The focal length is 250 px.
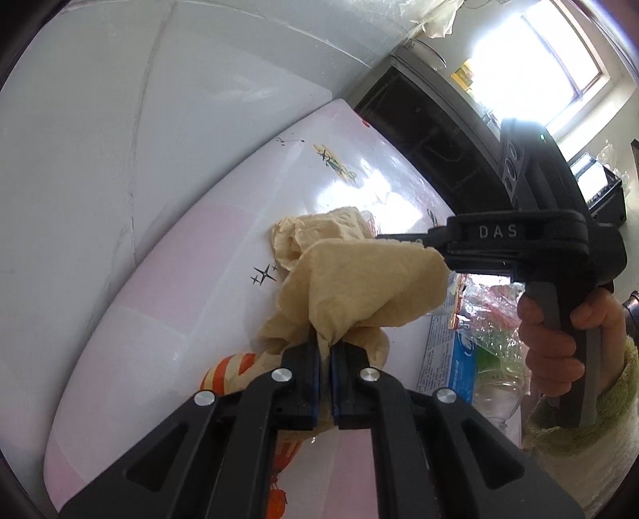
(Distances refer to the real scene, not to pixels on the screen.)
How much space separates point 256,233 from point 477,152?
1.344 meters

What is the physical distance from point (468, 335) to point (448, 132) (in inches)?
50.80

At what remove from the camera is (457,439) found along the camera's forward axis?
0.044m

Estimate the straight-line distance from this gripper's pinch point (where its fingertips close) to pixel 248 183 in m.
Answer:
0.110

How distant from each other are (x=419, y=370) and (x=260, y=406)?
0.159 meters

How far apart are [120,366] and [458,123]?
1309 millimetres

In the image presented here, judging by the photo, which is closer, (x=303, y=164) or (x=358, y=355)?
(x=358, y=355)

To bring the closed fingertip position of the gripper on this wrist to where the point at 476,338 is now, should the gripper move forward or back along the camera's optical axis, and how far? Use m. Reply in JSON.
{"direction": "forward", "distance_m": 0.054}

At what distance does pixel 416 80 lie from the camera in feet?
2.591

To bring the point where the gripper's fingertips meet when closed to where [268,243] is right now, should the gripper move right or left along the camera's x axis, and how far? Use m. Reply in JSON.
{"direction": "left", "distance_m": 0.031}

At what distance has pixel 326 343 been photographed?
99 millimetres

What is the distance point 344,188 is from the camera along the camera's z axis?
238mm

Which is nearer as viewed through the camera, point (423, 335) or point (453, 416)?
point (453, 416)

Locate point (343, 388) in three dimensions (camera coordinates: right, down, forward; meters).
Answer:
(0.008, 0.040, 0.074)

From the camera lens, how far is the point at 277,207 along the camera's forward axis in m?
0.166

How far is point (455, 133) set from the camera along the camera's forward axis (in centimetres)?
99.3

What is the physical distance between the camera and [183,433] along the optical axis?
0.051m

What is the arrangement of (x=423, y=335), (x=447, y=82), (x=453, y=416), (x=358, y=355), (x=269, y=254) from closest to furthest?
(x=453, y=416)
(x=358, y=355)
(x=269, y=254)
(x=423, y=335)
(x=447, y=82)

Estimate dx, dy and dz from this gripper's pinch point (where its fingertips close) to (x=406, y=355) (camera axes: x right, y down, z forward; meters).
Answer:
(0.068, 0.033, 0.043)

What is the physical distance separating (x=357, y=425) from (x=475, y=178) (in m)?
1.590

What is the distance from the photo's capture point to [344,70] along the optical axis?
386mm

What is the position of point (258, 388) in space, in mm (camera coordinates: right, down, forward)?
(-19, 37, 67)

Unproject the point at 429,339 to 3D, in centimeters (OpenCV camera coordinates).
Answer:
(10.1, 6.5, 20.3)

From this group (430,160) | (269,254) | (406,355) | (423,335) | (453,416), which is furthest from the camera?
(430,160)

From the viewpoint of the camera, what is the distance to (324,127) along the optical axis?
0.295 meters

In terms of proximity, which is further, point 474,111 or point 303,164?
point 474,111
